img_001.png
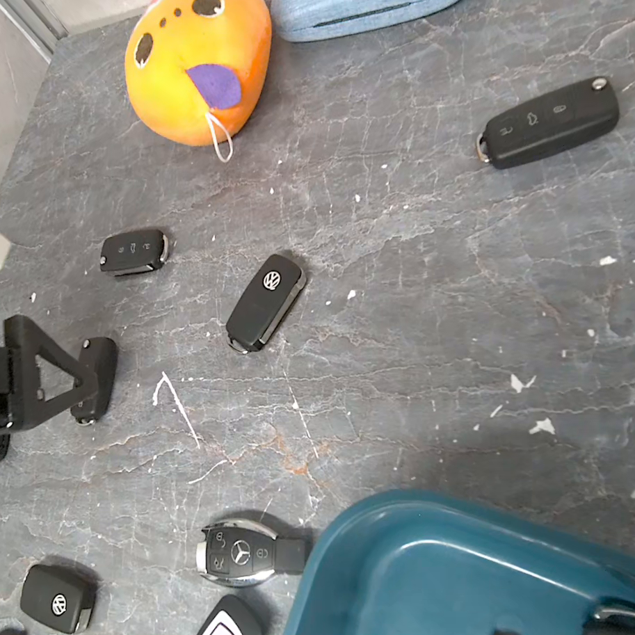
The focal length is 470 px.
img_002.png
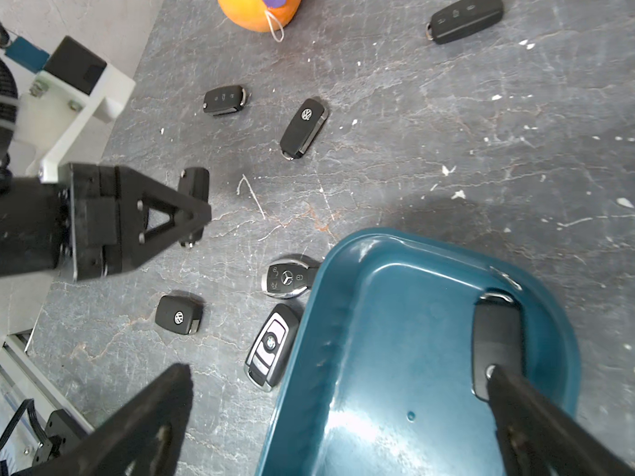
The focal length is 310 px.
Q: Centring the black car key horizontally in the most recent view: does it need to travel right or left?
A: Left.
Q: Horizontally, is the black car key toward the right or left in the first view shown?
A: Right.
